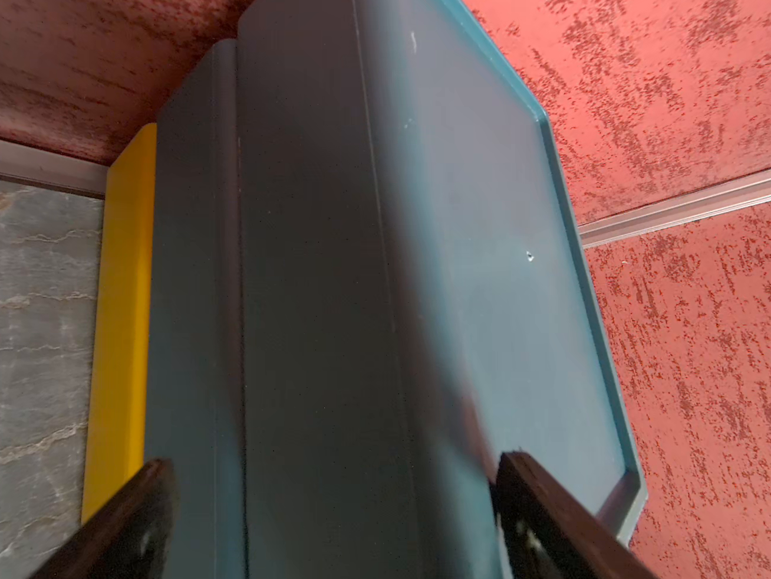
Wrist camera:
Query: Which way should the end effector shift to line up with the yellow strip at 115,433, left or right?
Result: Left.
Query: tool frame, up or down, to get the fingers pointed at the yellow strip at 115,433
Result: Down.
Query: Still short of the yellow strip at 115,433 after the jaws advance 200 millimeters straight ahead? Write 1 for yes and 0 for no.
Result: 0
